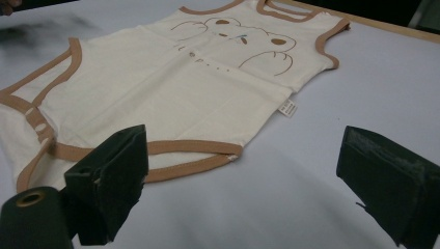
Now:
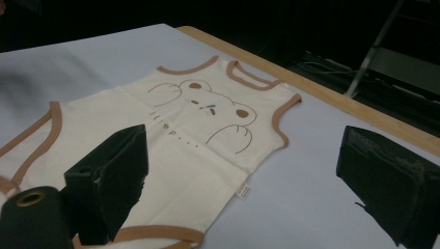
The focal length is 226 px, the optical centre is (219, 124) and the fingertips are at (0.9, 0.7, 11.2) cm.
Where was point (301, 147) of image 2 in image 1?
[355, 68]
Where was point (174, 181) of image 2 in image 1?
[204, 100]
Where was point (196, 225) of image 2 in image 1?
[233, 139]
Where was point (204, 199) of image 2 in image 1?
[241, 116]
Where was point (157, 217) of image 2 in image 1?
[185, 133]
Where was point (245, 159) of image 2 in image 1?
[287, 80]
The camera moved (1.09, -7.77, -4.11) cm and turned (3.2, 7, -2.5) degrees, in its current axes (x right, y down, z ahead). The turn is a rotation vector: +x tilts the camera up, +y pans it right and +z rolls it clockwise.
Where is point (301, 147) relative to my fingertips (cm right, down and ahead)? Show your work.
Match in image 1: (355, 68)
Lens distortion: small
Corrected for the turn = (355, 68) rotated by (-3.2, -7, 2.5) degrees = (320, 89)
Parallax in y = 89 - 147 = -58 px
Pixels from centre = 89 - 124 = -35 px
Depth = (focal length × move down - pixels from centre × move ahead) / parallax = (226 × (-7.77) - (-35) × (-4.11)) / (-58) = (-1756.02 - 143.85) / (-58) = -1899.87 / (-58) = 32.8 cm
Right of the camera = (x - centre x) × depth / focal length = (301 - 219) × 32.8 / 226 = 11.9 cm
Down from the camera = (y - centre y) × depth / focal length = (147 - 124) × 32.8 / 226 = 3.3 cm
From the fingertips = (right, down, depth) - fingertips = (11.9, 3.3, 32.8) - (0.9, 0.7, 11.2) = (11.0, 2.6, 21.6) cm
If I closed now, would that point be between the fingertips? no
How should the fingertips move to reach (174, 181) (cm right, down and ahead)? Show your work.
Match in image 1: (204, 100)
Lens distortion: small
Corrected for the turn = (204, 100) rotated by (-3.2, -7, 2.5) degrees = (177, 111)
Parallax in y = 111 - 181 = -70 px
Pixels from centre = 111 - 124 = -13 px
Depth = (focal length × move down - pixels from centre × move ahead) / parallax = (226 × (-7.77) - (-13) × (-4.11)) / (-70) = (-1756.02 - 53.43) / (-70) = -1809.45 / (-70) = 25.8 cm
Right of the camera = (x - centre x) × depth / focal length = (174 - 219) × 25.8 / 226 = -5.1 cm
Down from the camera = (y - centre y) × depth / focal length = (181 - 124) × 25.8 / 226 = 6.5 cm
From the fingertips = (right, down, depth) - fingertips = (-5.1, 6.5, 25.8) - (0.9, 0.7, 11.2) = (-6.0, 5.8, 14.6) cm
If I closed now, would that point be between the fingertips? no
